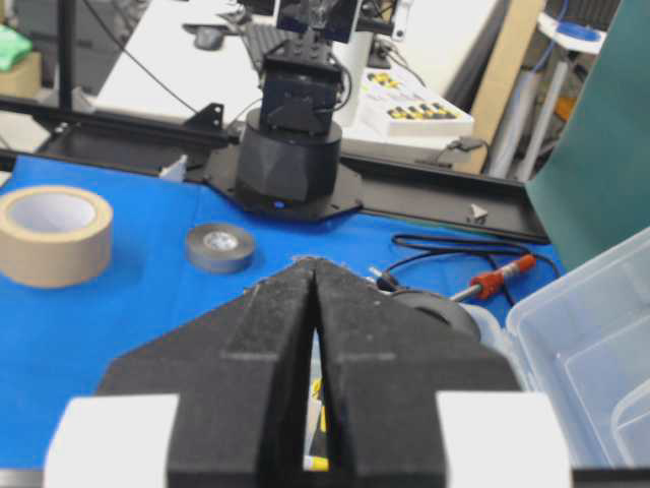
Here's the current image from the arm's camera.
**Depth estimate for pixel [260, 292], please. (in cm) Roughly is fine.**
The camera is 12 centimeters from pixel [260, 292].

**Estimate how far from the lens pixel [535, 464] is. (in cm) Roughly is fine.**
About 7 centimeters from the camera.

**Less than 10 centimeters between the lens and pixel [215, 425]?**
yep

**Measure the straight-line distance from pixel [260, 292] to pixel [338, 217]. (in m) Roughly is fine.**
Around 0.69 meters, point to point.

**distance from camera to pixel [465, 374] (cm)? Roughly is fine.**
Roughly 8 centimeters.

